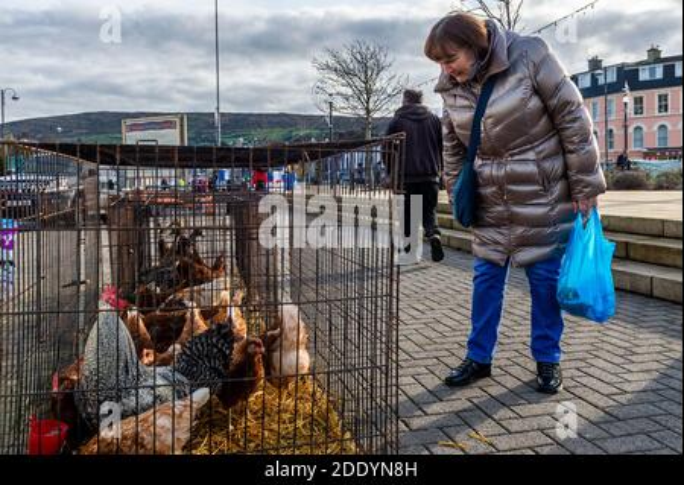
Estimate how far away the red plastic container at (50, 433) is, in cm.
292.2
